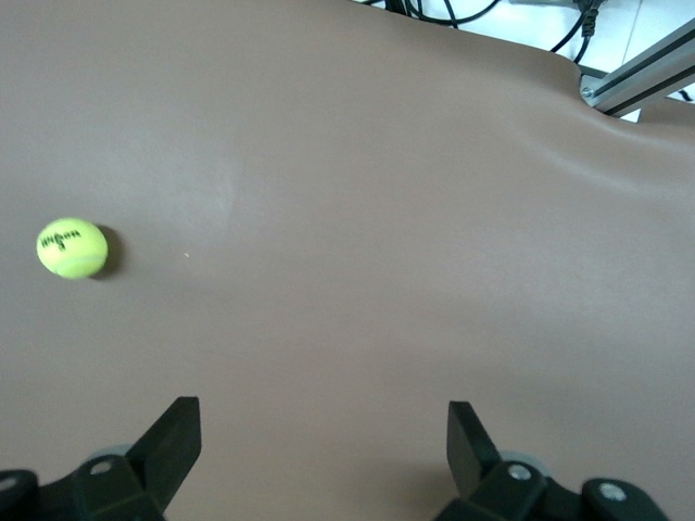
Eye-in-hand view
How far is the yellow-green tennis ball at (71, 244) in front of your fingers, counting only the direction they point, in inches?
~11.9in.

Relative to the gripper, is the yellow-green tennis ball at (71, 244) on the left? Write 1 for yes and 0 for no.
1

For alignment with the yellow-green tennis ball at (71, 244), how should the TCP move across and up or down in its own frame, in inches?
Left by 11.8in, up by 2.3in.

